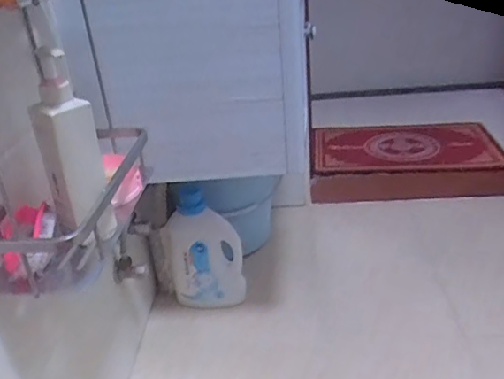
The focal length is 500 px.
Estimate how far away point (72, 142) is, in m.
0.581
